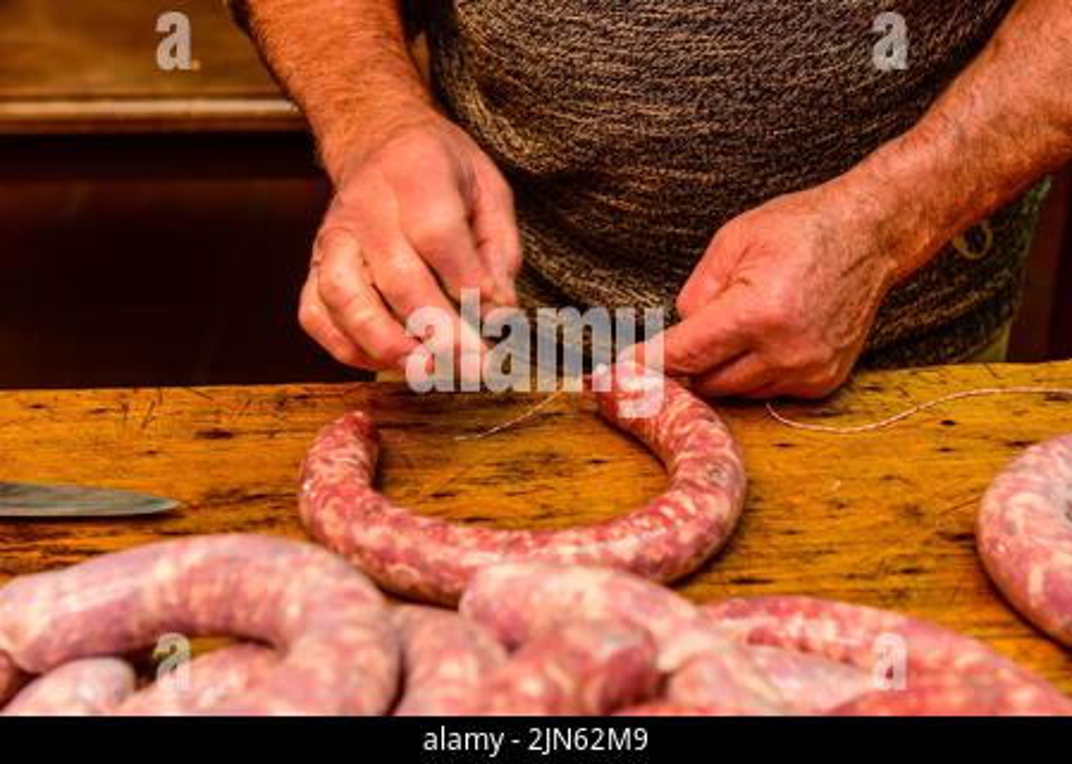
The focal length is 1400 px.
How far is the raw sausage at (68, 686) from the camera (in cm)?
41.0
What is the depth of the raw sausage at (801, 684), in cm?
41.5
